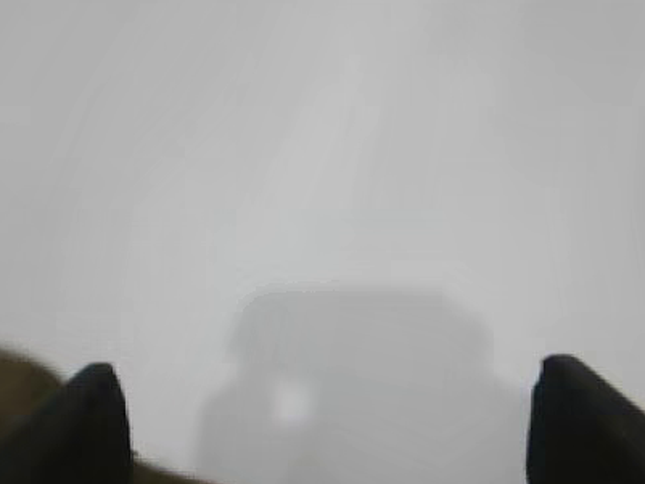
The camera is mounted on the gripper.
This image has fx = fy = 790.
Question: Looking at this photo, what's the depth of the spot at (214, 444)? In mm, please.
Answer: 252 mm

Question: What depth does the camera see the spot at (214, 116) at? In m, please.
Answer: 0.305 m

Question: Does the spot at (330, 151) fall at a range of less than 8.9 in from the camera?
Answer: No

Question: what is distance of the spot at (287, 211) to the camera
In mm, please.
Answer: 286 mm

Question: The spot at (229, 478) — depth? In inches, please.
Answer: 9.7 in

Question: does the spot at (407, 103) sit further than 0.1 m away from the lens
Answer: Yes

